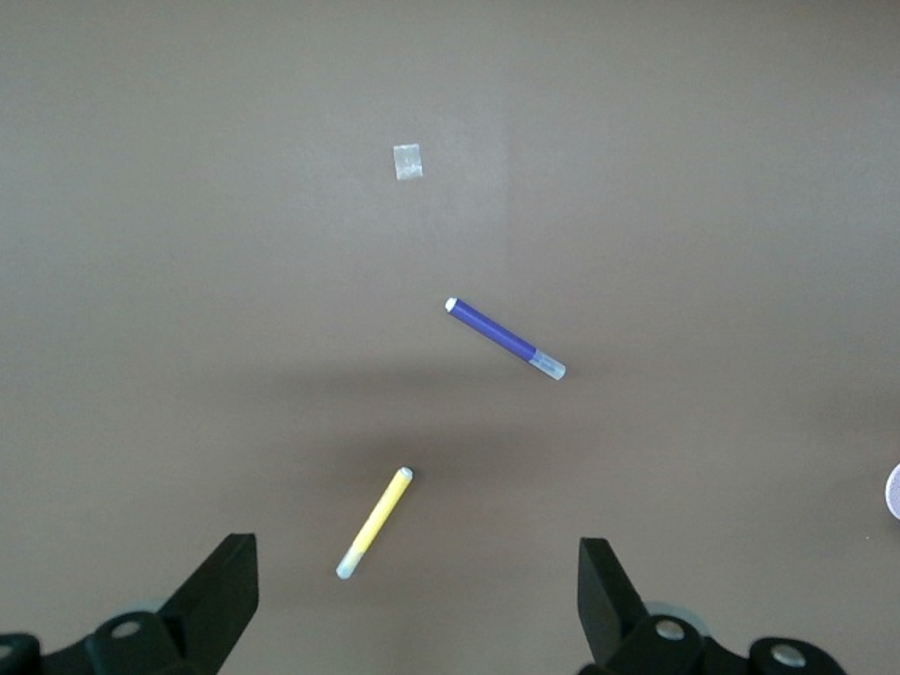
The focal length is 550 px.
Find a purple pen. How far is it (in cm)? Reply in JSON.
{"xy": [457, 308], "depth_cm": 52.1}
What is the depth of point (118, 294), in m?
0.509
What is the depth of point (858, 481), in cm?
56.9
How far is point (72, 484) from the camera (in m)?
0.537
